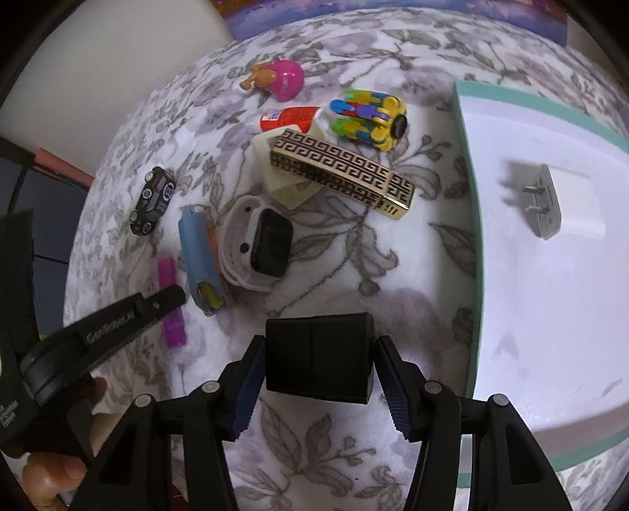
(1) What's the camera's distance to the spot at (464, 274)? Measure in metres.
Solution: 0.112 m
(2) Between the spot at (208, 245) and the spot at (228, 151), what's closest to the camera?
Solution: the spot at (208, 245)
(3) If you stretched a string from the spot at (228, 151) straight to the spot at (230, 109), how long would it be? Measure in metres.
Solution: 0.073 m
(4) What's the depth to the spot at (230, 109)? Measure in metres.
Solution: 0.207 m
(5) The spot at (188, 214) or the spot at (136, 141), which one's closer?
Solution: the spot at (188, 214)
